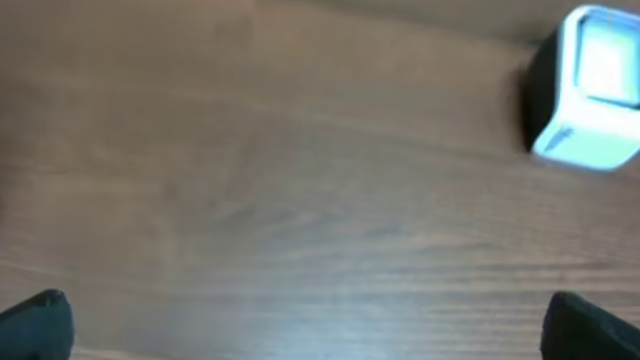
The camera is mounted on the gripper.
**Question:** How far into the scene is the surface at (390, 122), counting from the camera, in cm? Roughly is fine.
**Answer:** About 43 cm.

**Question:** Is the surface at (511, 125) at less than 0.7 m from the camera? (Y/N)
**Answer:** Y

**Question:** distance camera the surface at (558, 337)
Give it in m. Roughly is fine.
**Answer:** Depth: 0.09 m.

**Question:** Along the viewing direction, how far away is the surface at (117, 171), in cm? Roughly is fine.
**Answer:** Looks like 36 cm.

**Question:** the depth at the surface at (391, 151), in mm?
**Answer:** Estimated at 412 mm.

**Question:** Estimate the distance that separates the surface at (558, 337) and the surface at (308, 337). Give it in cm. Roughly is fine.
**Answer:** About 25 cm, straight-line.

